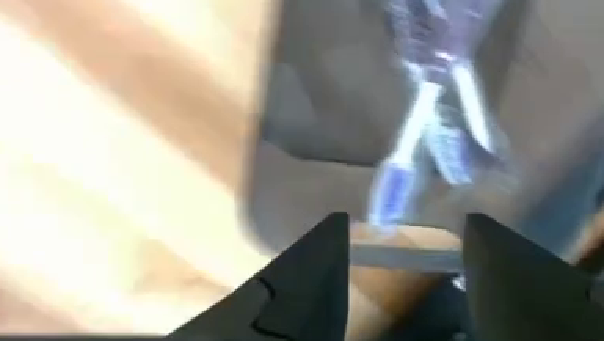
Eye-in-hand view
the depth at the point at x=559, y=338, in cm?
6.2
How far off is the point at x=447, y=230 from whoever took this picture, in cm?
28.8
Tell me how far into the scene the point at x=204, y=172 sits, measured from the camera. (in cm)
26.1
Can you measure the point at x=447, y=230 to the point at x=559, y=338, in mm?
231
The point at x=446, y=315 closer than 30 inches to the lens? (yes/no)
Yes
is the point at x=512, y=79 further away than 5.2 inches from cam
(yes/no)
Yes
